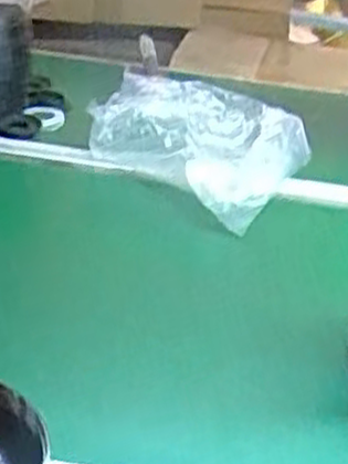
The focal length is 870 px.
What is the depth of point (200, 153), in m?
1.063
